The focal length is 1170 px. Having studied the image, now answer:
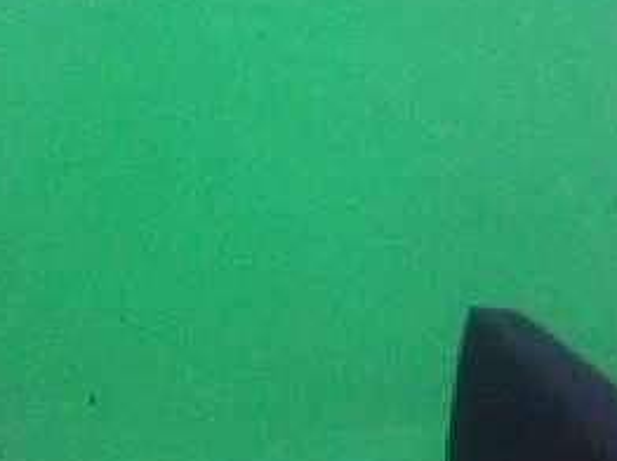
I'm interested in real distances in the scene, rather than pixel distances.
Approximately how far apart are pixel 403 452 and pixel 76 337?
0.115m

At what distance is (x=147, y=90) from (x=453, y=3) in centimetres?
14.2

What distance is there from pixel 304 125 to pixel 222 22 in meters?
0.067

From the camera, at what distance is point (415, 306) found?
43.2 cm

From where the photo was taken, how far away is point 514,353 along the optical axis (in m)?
0.117

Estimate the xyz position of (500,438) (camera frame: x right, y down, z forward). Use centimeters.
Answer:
(1.7, 1.9, 11.8)

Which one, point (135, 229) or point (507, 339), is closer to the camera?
point (507, 339)

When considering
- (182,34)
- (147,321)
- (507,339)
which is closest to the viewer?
(507,339)

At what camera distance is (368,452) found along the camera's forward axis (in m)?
0.398

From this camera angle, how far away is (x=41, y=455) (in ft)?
1.269

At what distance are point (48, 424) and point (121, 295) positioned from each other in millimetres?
54

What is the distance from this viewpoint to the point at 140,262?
1.416 feet

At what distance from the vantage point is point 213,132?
46.9 centimetres

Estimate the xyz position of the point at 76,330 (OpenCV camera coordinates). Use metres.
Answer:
(-0.081, 0.035, 0.413)

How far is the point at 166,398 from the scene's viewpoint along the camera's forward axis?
40.2 centimetres

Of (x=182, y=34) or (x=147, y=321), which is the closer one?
(x=147, y=321)

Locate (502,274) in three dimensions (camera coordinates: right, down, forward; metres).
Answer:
(0.068, 0.014, 0.442)

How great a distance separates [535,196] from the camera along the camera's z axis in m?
0.464

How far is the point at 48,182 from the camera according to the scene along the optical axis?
44.9cm

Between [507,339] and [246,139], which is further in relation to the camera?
[246,139]

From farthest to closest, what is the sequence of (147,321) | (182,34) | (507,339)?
(182,34)
(147,321)
(507,339)

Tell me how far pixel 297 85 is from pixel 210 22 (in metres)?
0.051

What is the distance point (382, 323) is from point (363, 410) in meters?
0.034
